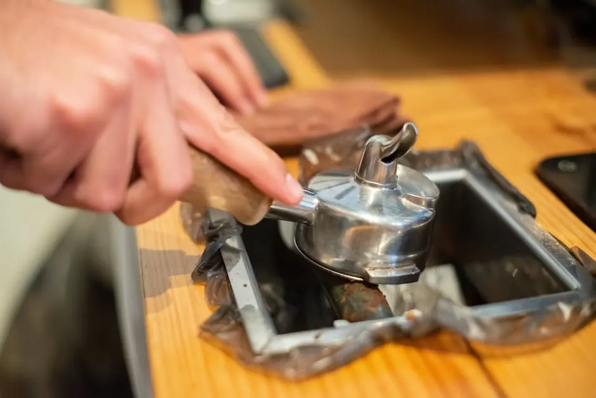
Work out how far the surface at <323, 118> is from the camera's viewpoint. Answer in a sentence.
The surface at <323, 118> sits about 59.8 cm away.
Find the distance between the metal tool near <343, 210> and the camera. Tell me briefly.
Roughly 47.1 cm.
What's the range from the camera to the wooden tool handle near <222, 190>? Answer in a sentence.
It's roughly 45.0 cm from the lens.
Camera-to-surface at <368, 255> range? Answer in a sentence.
It's 47.5 cm away.
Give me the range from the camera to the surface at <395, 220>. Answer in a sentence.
It's about 47.0 cm away.
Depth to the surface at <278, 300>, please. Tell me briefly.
51.8 cm from the camera.
